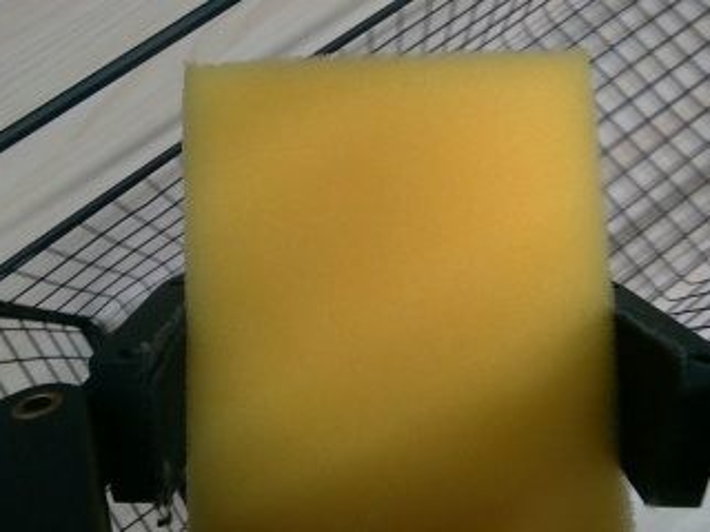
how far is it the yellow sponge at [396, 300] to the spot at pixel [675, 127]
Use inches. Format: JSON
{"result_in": 8.8}

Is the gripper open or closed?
The gripper is closed around an object, with its jaws held apart by it.

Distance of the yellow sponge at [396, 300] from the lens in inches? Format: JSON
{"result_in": 3.0}

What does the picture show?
A black gripper holds a yellow sponge block above a dark wire mesh basket on a pale wood-grain surface.

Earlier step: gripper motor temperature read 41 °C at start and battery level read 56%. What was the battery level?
56%

